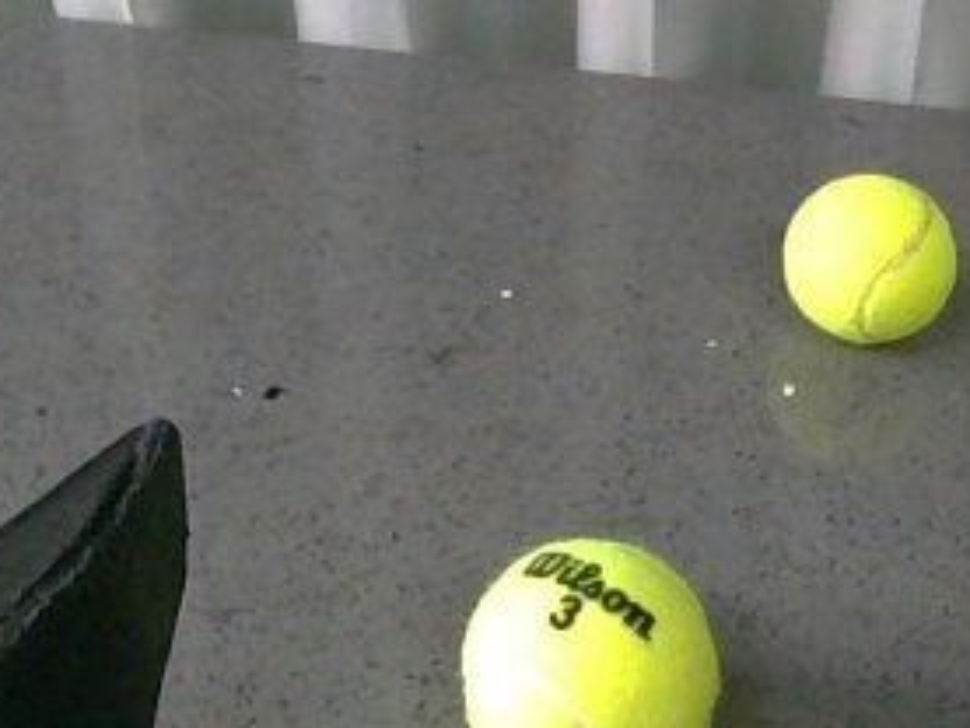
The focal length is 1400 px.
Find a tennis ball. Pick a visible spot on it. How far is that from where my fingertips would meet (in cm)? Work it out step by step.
Where the fingertips would meet: pixel (741, 483), depth ≈ 10.2 cm
Tennis ball: pixel (593, 666), depth ≈ 34.5 cm
Ahead = object depth − fingertip depth = 34.5 − 10.2 = 24.3 cm
Right of the fingertips ≈ -1.5 cm
Down from the fingertips ≈ 9.7 cm
Total distance = √(ahead² + right² + down²) = √(24.3² + (-1.5)² + 9.7²) = 26.2 cm
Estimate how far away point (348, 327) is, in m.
0.549
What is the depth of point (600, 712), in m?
0.343
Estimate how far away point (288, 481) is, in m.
0.475
